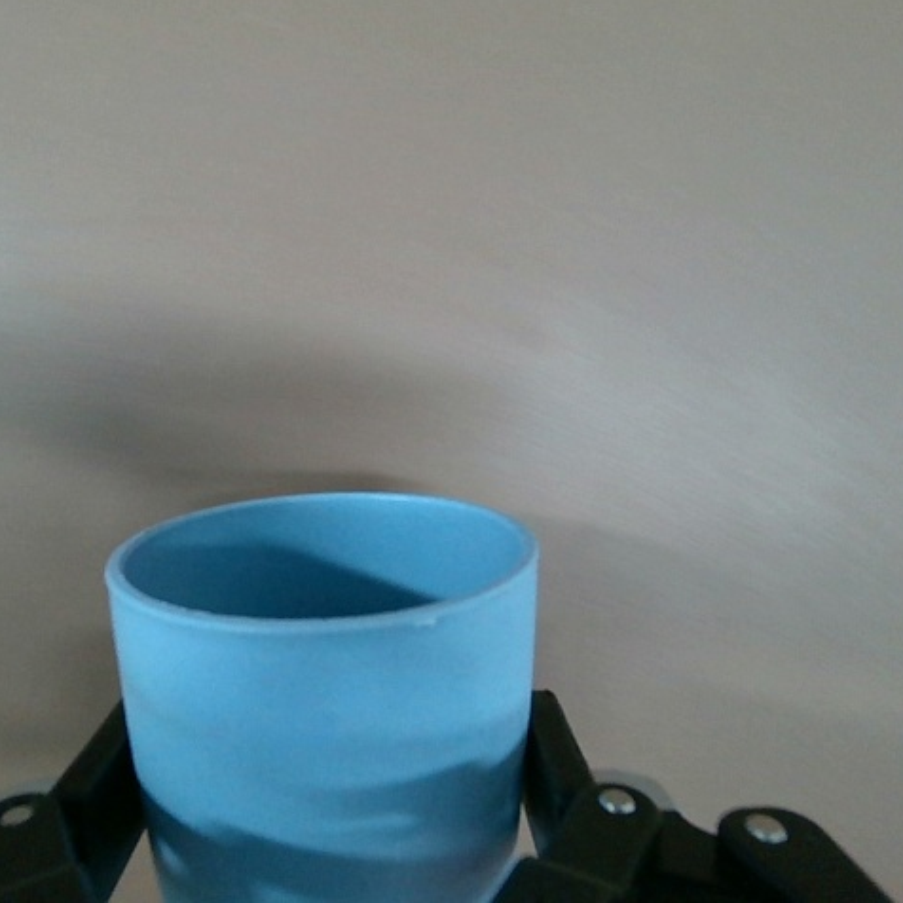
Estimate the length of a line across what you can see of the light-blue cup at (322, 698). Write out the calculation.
True size ≈ 6.7 cm
Edge pixels: (124, 698), (528, 698)
Size in the image = 528 - 124 = 404 px
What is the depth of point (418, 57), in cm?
19.2
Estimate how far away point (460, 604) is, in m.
0.11
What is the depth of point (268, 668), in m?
0.10
